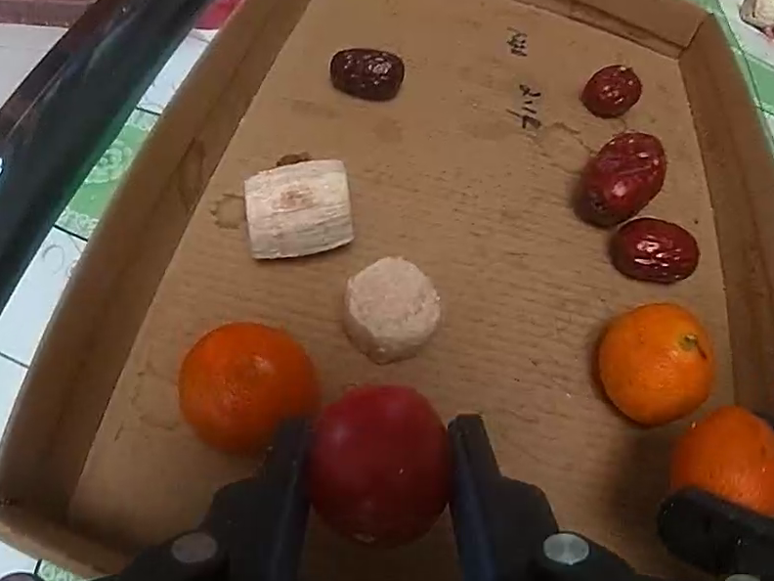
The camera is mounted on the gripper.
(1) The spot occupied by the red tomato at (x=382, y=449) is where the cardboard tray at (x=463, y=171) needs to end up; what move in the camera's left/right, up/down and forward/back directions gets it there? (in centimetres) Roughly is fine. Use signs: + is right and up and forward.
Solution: [-3, -7, -11]
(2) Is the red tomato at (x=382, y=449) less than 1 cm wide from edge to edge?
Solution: No
